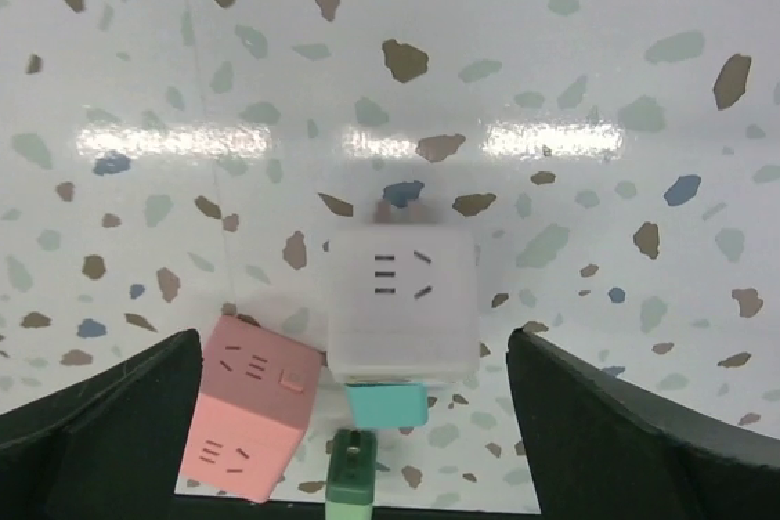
Figure out whether the white cube socket or the teal plug is nearer the camera.
(A) the teal plug
(B) the white cube socket
B
Planning a pinch grasp: is the white cube socket narrower than the 0.13 m finger gap?
(A) Yes
(B) No
A
Camera-to-table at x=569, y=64 range?
(A) 1.23 m
(B) 0.69 m
(C) 0.21 m
(D) 0.38 m
C
How far back from the lens is the pink cube?
(A) 0.24 m
(B) 0.53 m
A
